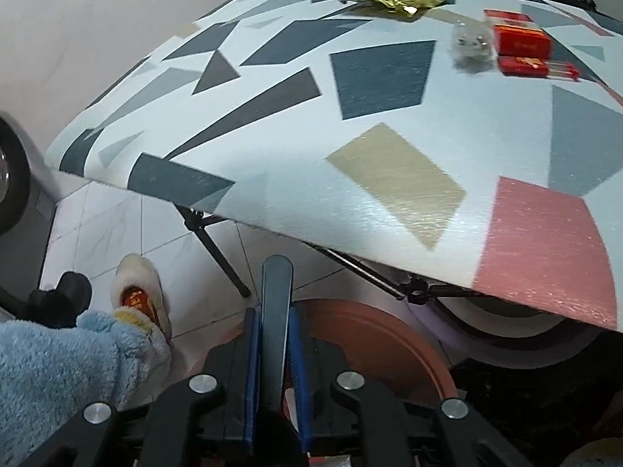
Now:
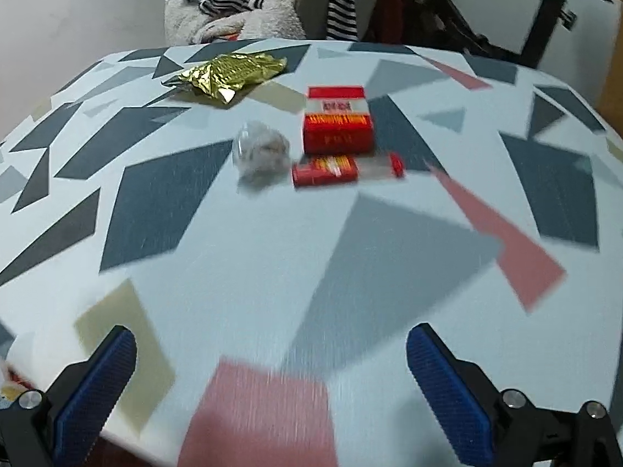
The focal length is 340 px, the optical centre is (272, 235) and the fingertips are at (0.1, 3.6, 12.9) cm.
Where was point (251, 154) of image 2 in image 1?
[473, 41]
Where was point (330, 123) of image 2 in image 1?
[519, 32]
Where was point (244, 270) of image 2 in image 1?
[490, 121]
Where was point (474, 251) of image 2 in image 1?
out of view
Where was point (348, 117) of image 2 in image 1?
[530, 31]
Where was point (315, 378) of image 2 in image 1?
[576, 196]
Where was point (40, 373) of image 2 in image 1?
[280, 205]
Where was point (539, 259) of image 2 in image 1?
out of view
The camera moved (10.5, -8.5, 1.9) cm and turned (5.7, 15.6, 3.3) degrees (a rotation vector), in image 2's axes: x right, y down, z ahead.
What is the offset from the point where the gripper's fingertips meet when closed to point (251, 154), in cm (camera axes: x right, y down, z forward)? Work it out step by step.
Match in image 1: (473, 41)
Lens distortion: too large to triangulate
Depth ≈ 24.9 cm
Right of the camera ≈ -1.6 cm
Down from the camera ≈ -6.1 cm
From the fingertips = (right, down, depth) − fingertips = (-1.6, -6.1, 24.9) − (0.1, 3.6, 12.9) = (-1.7, -9.7, 12.0) cm
Between the fingers? no
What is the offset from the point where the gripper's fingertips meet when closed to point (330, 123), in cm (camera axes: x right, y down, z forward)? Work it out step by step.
Match in image 1: (519, 32)
Lens distortion: too large to triangulate
Depth ≈ 26.0 cm
Right of the camera ≈ 4.6 cm
Down from the camera ≈ -9.0 cm
From the fingertips = (right, down, depth) − fingertips = (4.6, -9.0, 26.0) − (0.1, 3.6, 12.9) = (4.5, -12.6, 13.1) cm
Between the fingers? no
